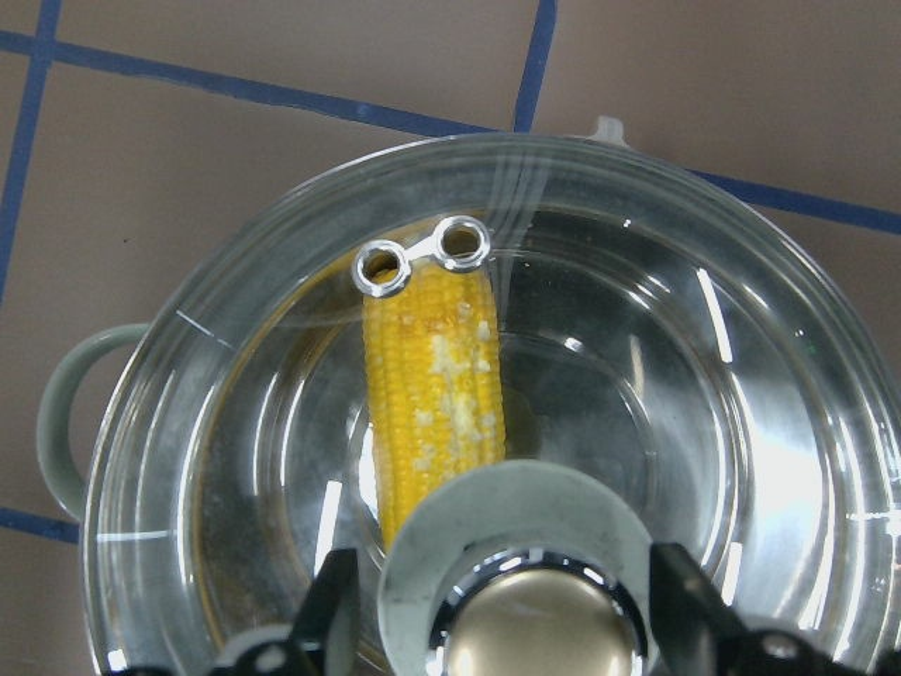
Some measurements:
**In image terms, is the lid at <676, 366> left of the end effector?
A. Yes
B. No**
B.

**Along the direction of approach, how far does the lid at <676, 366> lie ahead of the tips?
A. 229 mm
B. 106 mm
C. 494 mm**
B.

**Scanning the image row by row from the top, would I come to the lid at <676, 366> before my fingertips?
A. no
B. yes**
B.

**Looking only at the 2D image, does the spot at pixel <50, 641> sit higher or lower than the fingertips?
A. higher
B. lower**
B.

